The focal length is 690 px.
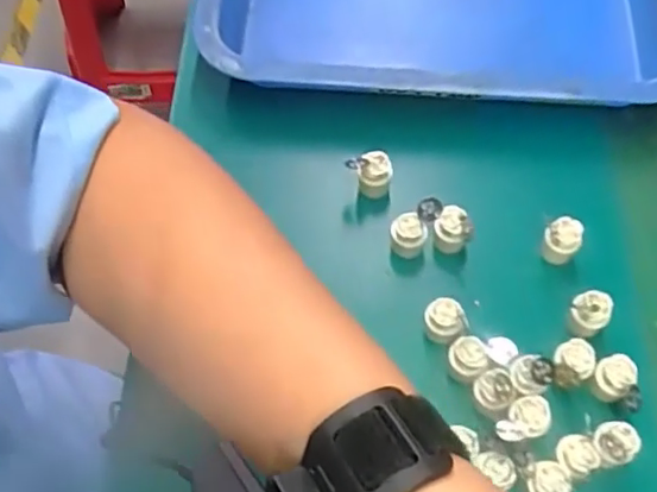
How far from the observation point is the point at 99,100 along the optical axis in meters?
0.314

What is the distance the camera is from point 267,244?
27.6 centimetres

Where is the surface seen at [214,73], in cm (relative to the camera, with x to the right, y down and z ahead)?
(-7.8, -11.8, 47.9)

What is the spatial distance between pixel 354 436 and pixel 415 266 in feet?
0.779

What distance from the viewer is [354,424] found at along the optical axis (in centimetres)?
21.3

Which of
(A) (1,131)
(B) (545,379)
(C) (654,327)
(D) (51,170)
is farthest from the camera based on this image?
(C) (654,327)

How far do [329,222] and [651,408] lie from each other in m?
0.263

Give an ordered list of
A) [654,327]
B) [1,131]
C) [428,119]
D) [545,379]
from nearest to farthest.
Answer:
[1,131] < [545,379] < [654,327] < [428,119]

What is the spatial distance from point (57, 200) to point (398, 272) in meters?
0.225

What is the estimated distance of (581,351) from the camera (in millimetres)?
373

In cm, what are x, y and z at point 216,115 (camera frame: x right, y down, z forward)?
(-7.9, -9.2, 49.8)

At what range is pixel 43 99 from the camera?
0.293 m

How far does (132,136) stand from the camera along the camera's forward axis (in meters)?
0.309

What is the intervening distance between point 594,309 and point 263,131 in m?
0.257

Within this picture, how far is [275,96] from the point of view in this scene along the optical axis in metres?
0.491

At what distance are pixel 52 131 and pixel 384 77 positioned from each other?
9.27 inches

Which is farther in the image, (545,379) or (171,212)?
(545,379)

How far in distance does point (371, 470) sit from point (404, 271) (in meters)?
0.247

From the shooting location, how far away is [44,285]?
297 millimetres

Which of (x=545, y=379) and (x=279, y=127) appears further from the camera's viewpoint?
(x=279, y=127)

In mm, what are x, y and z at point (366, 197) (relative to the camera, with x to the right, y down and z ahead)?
(25, -31, 451)

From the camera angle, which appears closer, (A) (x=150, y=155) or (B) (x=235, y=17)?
(A) (x=150, y=155)

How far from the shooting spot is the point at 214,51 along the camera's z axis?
0.474 meters
